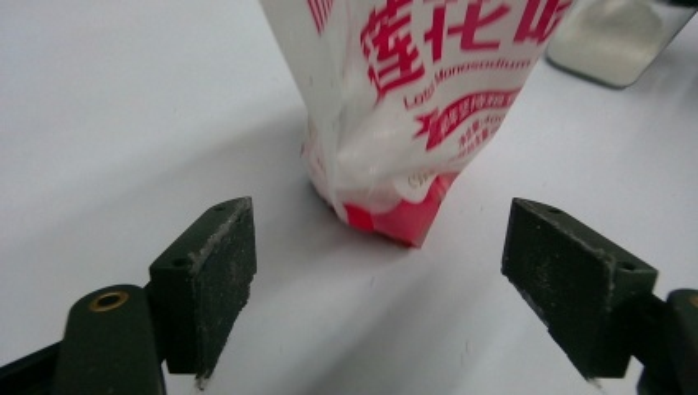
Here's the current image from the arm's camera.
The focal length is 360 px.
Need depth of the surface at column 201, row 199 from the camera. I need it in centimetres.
Maybe 18.5 centimetres.
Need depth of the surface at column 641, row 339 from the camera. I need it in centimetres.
Maybe 6.7 centimetres.
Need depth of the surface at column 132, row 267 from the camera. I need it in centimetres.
Maybe 16.0 centimetres.
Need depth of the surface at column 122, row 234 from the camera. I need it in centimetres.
Maybe 16.9 centimetres.
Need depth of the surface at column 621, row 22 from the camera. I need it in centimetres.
Maybe 25.5 centimetres.
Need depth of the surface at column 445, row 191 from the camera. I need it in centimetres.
Maybe 16.1 centimetres.
